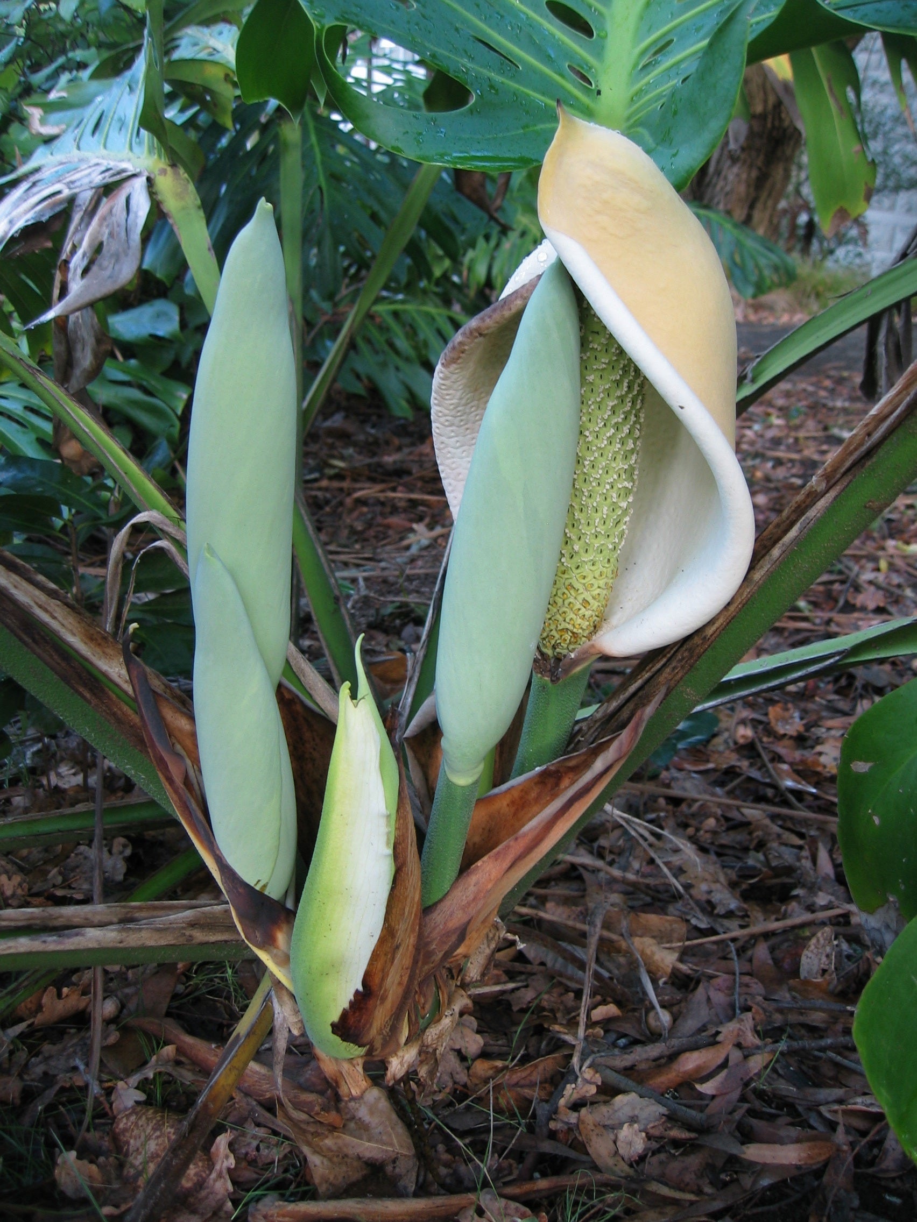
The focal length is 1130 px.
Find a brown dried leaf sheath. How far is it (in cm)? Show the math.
Position in the image: (182, 797)
Edges: (124, 645), (290, 982)
Size in the image = √((290 - 124)² + (982 - 645)²) = 376 px
Physical size ≈ 19.1 cm
Depth = focal length × physical size / size in the image = 1130 × 19.1 / 376 = 57.4 cm
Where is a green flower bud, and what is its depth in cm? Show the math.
Position in the image: (248, 435)
Edges: (259, 204), (274, 684)
Size in the image = √((274 - 259)² + (684 - 204)²) = 480 px
Physical size ≈ 20.5 cm
Depth = focal length × physical size / size in the image = 1130 × 20.5 / 480 = 48.3 cm
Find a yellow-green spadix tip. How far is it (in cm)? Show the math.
Position in the image: (595, 488)
Edges: (571, 652), (591, 307)
Size in the image = √((591 - 571)² + (652 - 307)²) = 346 px
Physical size ≈ 16.3 cm
Depth = focal length × physical size / size in the image = 1130 × 16.3 / 346 = 53.2 cm
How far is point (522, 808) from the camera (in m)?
0.613
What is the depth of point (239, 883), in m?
0.548
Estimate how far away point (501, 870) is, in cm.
59.9
